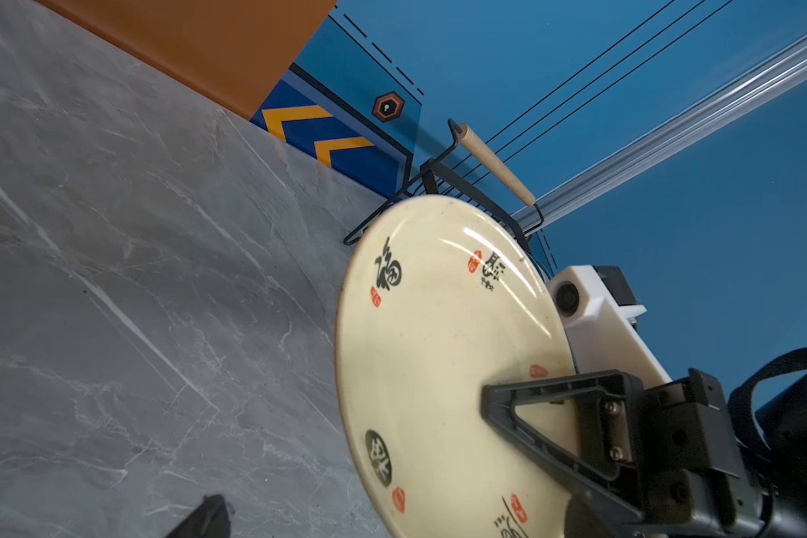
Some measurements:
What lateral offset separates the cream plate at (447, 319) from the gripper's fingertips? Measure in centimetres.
Maybe 2.4 centimetres to the right.
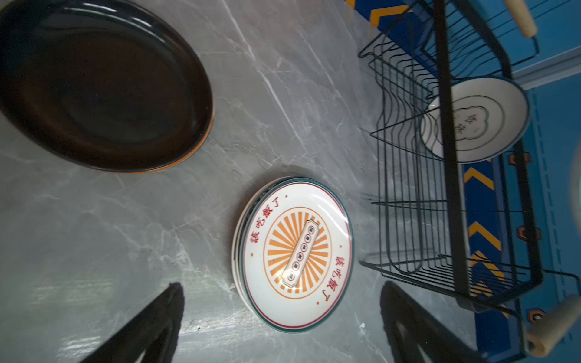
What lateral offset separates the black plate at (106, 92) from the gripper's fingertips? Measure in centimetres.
Maybe 15.4 centimetres to the left.
